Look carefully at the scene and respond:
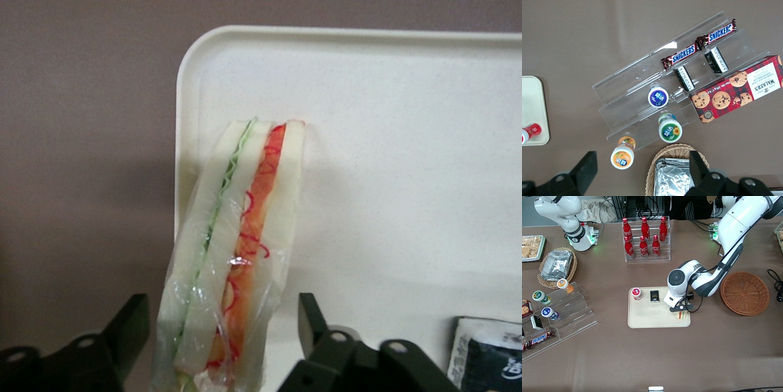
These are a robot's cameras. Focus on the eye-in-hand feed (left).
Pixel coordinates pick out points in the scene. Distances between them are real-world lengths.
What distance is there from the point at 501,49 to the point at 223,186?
0.17m

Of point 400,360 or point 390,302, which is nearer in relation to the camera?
point 400,360

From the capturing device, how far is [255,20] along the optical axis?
0.627 ft

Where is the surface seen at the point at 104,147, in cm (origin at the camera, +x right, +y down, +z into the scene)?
(-11.3, -3.7, 22.3)

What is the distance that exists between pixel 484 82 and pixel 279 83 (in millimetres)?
115

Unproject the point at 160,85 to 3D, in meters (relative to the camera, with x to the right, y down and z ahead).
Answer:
(-0.068, -0.076, 0.208)

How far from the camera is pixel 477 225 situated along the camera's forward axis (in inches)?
7.46

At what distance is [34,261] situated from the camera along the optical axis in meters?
0.25

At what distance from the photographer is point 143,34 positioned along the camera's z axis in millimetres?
204

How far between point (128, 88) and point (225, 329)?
0.17 m

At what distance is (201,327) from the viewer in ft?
0.40

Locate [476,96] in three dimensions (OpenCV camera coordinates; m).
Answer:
(0.120, -0.059, 0.177)

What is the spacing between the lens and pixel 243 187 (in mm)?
141

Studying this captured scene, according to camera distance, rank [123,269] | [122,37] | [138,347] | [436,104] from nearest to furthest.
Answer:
[138,347] → [436,104] → [122,37] → [123,269]

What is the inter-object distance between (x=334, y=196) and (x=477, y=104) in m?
0.10

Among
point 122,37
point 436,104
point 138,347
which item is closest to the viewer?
point 138,347

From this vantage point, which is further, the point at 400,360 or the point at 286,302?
the point at 286,302

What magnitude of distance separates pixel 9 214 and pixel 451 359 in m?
0.34

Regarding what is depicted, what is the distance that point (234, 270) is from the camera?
12.8 centimetres

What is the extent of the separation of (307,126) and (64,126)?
17.2 centimetres

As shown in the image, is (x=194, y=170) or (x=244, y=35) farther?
(x=194, y=170)

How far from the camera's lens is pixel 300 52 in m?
0.19

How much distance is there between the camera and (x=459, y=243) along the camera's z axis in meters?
0.19
